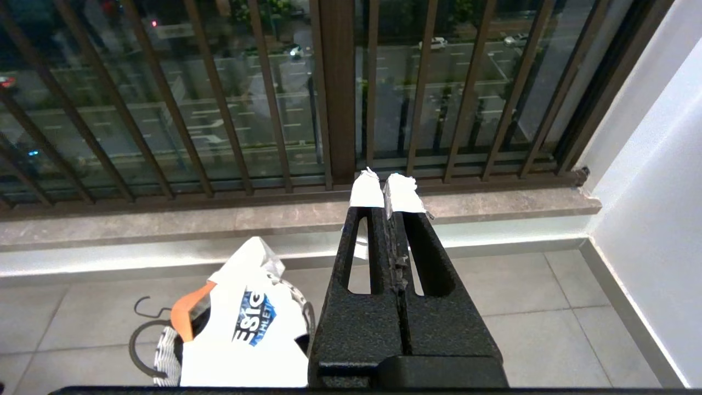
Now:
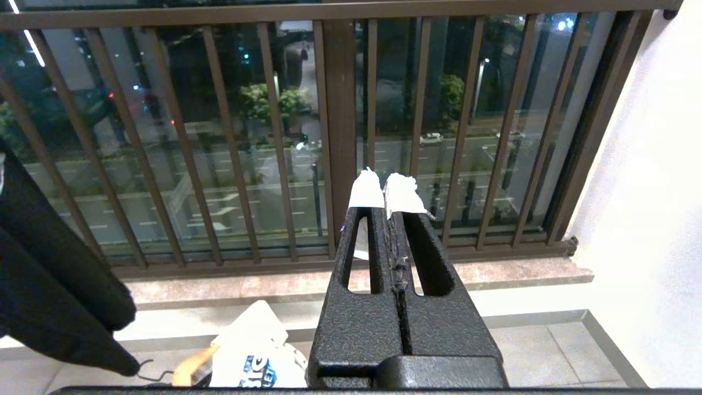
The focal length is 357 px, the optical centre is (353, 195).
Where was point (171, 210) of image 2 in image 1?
[151, 139]
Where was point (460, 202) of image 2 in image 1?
[469, 125]
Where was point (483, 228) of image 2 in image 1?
[492, 156]
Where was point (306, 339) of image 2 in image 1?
[305, 269]
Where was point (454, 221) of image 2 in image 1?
[461, 148]
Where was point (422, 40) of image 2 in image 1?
out of view
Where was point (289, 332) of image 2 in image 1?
[286, 262]
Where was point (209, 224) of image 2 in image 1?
[193, 154]
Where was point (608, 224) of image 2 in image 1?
[627, 155]
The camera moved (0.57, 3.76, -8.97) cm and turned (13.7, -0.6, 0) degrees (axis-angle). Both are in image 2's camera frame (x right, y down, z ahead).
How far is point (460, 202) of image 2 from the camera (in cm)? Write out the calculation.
In image 1: (469, 125)
Lens distortion: small
Corrected for the turn = (469, 125) rotated by (-13.7, 0.6, 0) degrees = (471, 211)
Disparity in x = 471 - 460 = 11 px
Pixels from centre = 471 - 353 = 118 px
Depth = (focal length · move right - pixels from centre · move ahead) / disparity = (357 · 0.57 - 118 · (-8.97)) / 11 = (203.49 - (-1058.46)) / 11 = 1261.95 / 11 = 114.7 cm
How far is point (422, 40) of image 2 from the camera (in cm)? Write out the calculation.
In image 1: out of view, so can't triangulate
Depth by eye ≈ 84.7 cm
